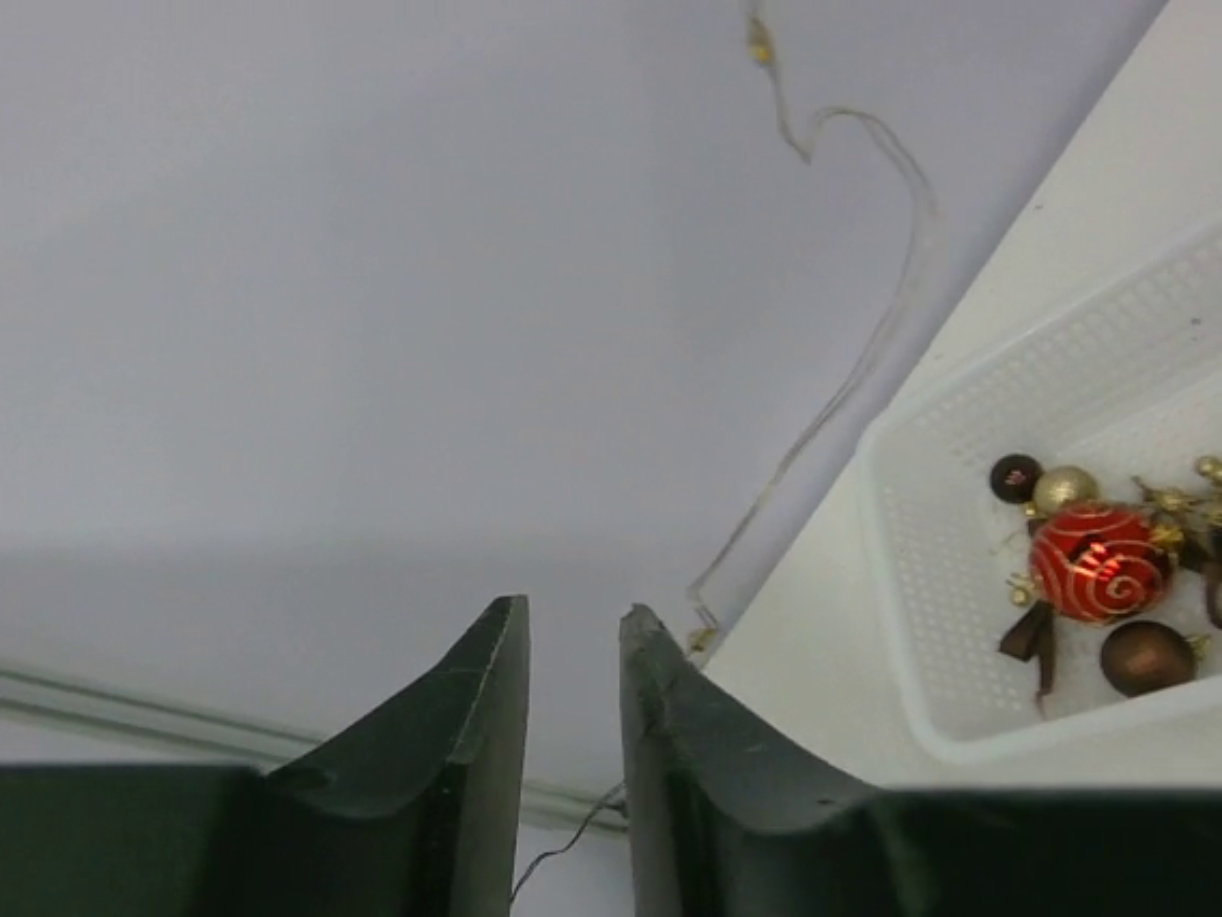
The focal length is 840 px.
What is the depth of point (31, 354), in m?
0.542
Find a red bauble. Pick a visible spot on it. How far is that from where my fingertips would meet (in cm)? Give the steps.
Where the fingertips would meet: pixel (569, 626), depth ≈ 14.9 cm
Red bauble: pixel (1100, 569), depth ≈ 49.0 cm
Forward = object depth − fingertip depth = 49.0 − 14.9 = 34.1 cm
Right of the fingertips ≈ 31.5 cm
Down from the fingertips ≈ 1.1 cm
Straight-line distance = √(forward² + right² + down²) = √(34.1² + 31.5² + 1.1²) = 46.4 cm
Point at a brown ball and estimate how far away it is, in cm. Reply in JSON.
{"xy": [1147, 657], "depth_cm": 47.7}
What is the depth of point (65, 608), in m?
0.624
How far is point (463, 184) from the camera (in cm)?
57.9
